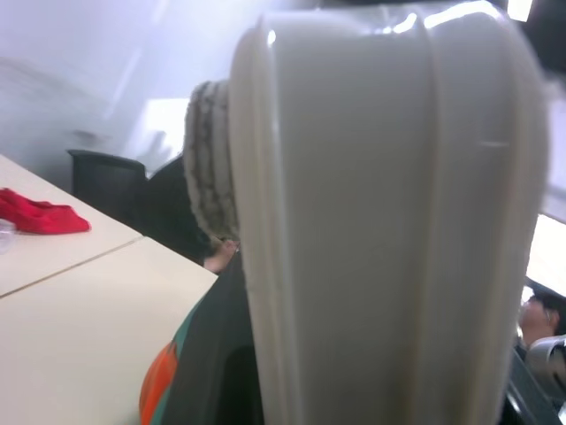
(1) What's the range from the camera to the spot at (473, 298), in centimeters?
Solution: about 5.3 centimeters
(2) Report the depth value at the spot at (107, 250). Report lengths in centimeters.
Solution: about 56.6 centimeters
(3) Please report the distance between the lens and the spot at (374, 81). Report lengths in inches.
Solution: about 1.9 inches
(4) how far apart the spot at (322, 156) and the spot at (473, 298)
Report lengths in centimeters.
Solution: about 3.2 centimeters
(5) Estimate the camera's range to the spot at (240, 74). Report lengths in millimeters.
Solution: about 50 millimeters
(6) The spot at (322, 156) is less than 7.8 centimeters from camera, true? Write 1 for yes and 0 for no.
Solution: 1
